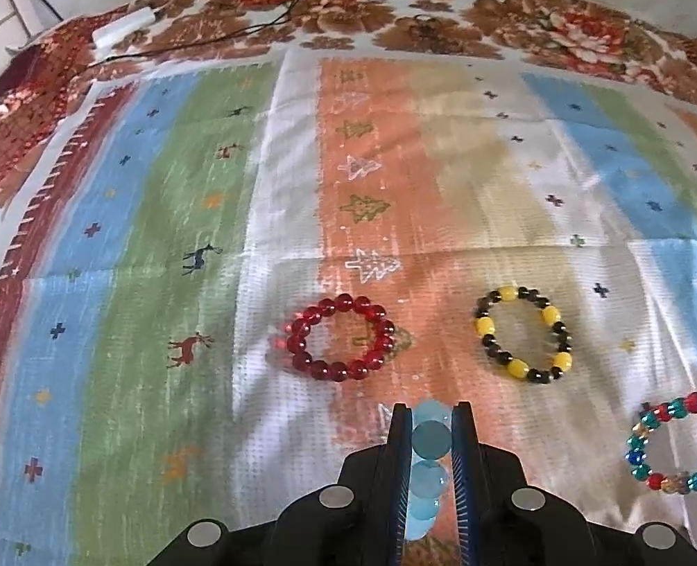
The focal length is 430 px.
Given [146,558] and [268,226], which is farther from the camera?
[268,226]

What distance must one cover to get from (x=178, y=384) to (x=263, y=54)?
550 millimetres

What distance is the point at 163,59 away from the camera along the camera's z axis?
625 millimetres

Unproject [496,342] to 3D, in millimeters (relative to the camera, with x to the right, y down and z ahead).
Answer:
(107, 43, 293)

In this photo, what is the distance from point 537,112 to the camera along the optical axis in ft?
1.690

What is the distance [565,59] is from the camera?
2.190 feet

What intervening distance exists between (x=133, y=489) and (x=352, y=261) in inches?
9.26

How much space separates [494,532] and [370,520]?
22 millimetres

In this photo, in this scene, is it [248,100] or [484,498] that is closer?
[484,498]

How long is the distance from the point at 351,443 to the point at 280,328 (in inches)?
3.80

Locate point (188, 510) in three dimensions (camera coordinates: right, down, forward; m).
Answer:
(-0.101, 0.131, 0.216)

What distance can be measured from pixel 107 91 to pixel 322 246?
0.525 m

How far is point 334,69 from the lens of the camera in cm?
56.5

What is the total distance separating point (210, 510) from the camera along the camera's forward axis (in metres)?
0.217

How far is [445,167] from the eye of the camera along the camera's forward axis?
42.1 centimetres

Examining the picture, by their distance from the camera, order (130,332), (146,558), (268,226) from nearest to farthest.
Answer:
(146,558), (130,332), (268,226)

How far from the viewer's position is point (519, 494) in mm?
67

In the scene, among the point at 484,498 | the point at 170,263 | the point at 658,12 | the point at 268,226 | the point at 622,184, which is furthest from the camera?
the point at 658,12

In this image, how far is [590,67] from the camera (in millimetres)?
663

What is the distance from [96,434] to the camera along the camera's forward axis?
246 millimetres

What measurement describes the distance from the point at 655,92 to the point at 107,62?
3.541ft

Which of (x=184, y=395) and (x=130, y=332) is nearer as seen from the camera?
(x=184, y=395)

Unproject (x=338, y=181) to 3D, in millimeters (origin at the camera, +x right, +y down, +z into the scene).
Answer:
(-12, -98, 407)
